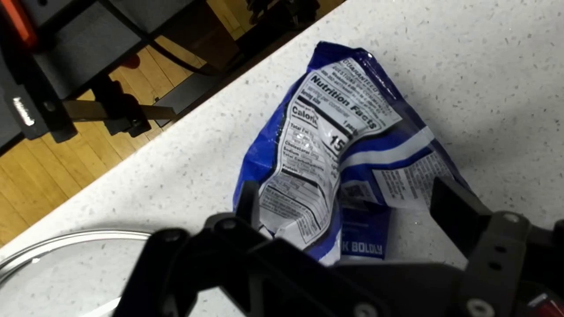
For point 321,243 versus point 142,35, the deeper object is point 142,35.
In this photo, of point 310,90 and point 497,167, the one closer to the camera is point 310,90.
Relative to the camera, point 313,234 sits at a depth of 186 millimeters.
